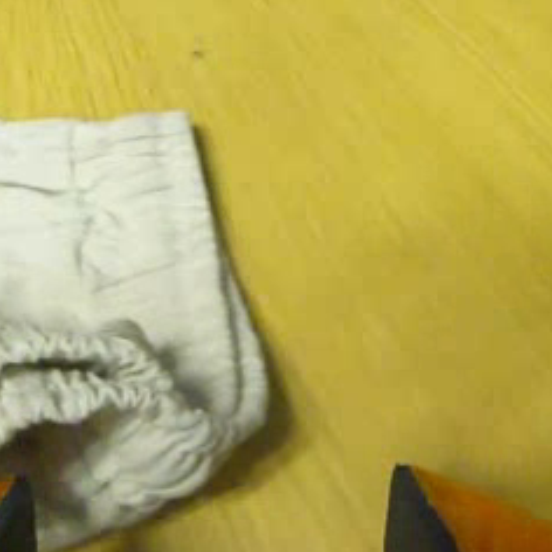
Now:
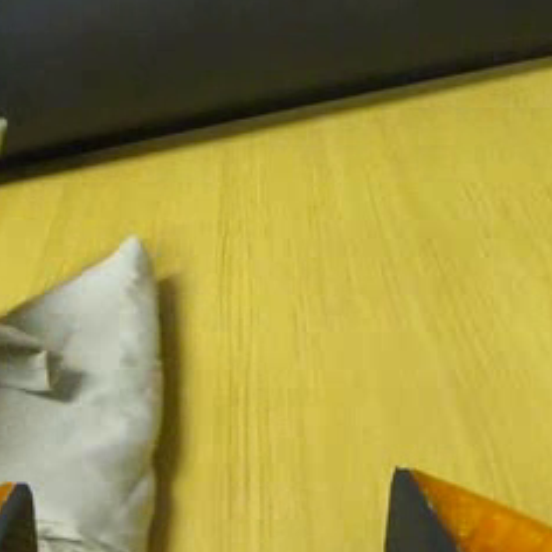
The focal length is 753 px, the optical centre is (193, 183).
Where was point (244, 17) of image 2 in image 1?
out of view
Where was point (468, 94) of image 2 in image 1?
out of view
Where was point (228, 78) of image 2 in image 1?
out of view
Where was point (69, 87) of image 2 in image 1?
out of view
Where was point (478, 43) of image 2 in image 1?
out of view
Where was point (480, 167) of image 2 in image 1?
out of view
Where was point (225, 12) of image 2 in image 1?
out of view
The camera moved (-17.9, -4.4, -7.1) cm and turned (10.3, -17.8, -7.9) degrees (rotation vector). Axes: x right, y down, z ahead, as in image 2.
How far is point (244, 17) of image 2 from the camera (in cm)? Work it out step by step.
Match in image 1: out of view, so can't triangulate
Estimated depth ≈ 55.8 cm
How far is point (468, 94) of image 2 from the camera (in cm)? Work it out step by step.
Match in image 1: out of view, so can't triangulate
Estimated depth ≈ 58.5 cm
